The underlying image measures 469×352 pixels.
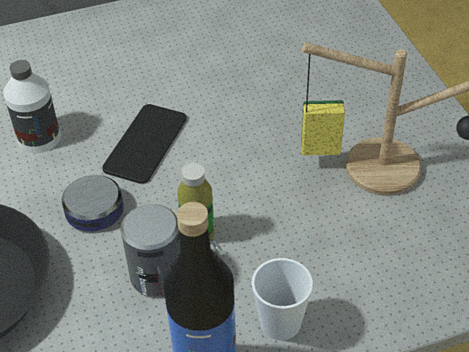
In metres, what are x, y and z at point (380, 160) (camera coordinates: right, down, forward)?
(0.217, -0.023, 1.238)

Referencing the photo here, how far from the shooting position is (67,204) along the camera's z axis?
1176 millimetres

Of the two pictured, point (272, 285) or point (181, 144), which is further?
point (181, 144)

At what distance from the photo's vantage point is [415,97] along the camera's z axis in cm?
136.3

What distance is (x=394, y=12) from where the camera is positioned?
2881 mm

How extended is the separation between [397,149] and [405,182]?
0.066 meters

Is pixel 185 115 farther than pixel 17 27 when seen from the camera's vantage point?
No

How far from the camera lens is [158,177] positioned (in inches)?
49.39

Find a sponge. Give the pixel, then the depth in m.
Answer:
[322, 127], 1.189 m

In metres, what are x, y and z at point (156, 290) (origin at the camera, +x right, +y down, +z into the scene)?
(-0.102, 0.149, 1.093)

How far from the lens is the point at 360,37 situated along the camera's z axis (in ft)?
4.828

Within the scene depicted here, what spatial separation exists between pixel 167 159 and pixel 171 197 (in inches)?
3.08

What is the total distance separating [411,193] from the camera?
1.222 m

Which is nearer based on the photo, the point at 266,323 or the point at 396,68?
the point at 266,323

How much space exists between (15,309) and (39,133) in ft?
0.963

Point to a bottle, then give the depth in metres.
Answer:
(199,290), 0.861 metres

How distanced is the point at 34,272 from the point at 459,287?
57.0 centimetres

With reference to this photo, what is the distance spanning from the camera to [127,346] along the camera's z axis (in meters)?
1.060

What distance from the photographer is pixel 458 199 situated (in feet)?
3.979
